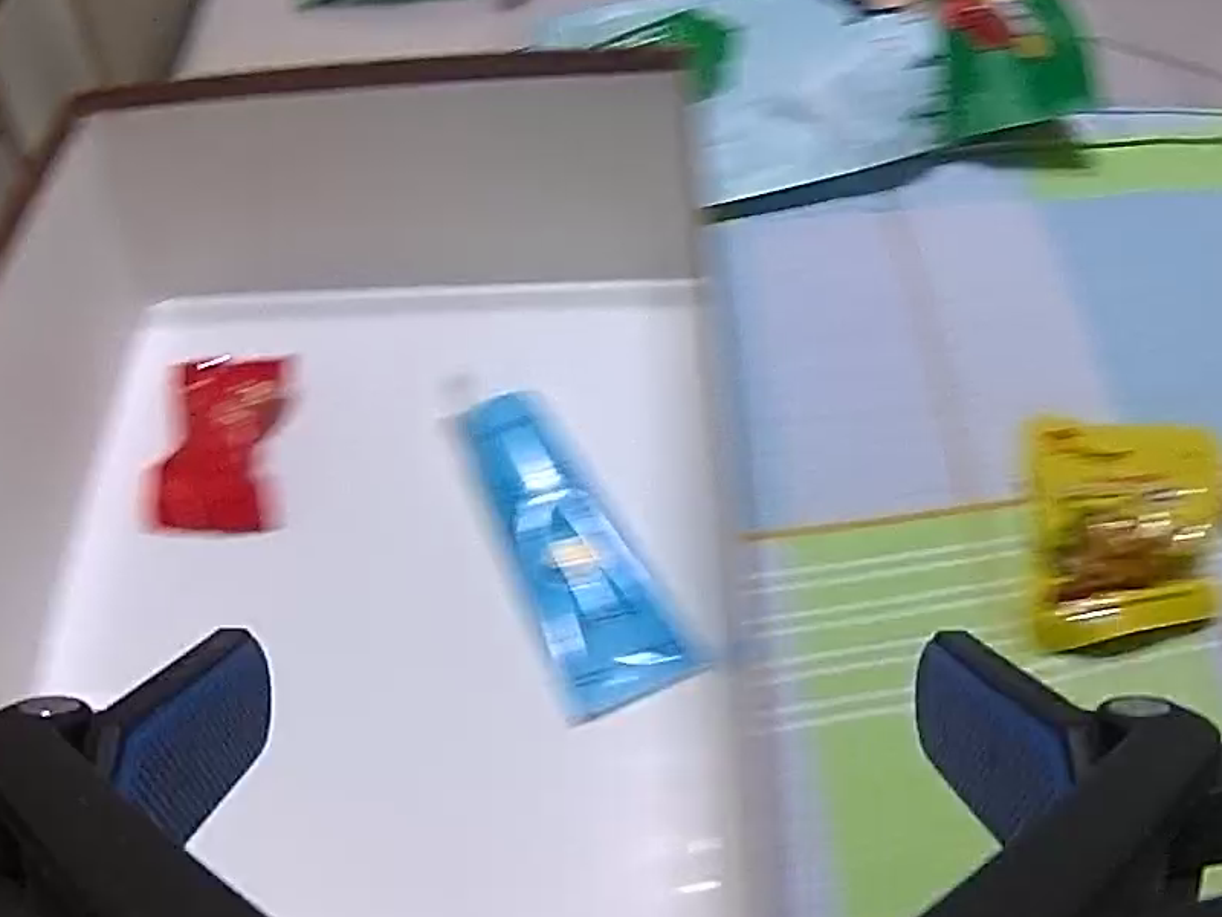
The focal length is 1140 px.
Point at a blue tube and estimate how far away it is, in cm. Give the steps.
Location: (578, 560)
Opposite edges: (513, 572), (618, 524)
Span in the image = sqrt((618 - 513)**2 + (572 - 524)**2) = 115 px
Real span ~ 3.9 cm
Distance from the camera = focal length * real span / span in the image = 1140 * 3.9 / 115 = 38.7 cm
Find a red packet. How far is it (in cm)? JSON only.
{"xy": [219, 445], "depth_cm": 41.3}
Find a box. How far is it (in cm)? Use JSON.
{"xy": [402, 116], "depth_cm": 42.3}
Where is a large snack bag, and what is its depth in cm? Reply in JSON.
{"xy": [860, 71], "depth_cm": 51.1}
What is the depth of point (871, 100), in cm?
51.0
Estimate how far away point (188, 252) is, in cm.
46.8
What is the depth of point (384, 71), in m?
0.41
